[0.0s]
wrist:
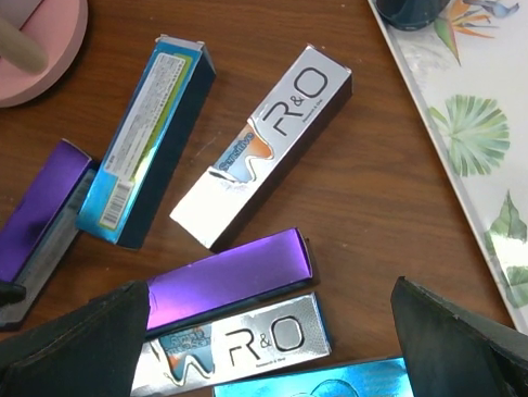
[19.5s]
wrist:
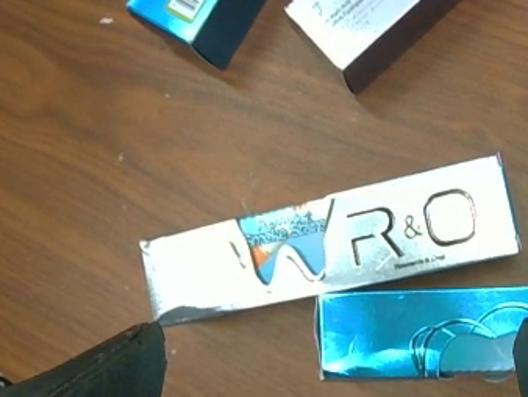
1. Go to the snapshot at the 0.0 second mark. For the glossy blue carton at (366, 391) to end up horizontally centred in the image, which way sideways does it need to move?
Left.
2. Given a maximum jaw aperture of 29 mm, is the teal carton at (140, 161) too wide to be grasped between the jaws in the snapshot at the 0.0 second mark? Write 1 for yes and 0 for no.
1
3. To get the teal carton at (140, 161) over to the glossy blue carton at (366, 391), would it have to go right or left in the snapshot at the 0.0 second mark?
Right.
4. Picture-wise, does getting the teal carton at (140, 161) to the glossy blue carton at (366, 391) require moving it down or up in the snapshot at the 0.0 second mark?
Down.
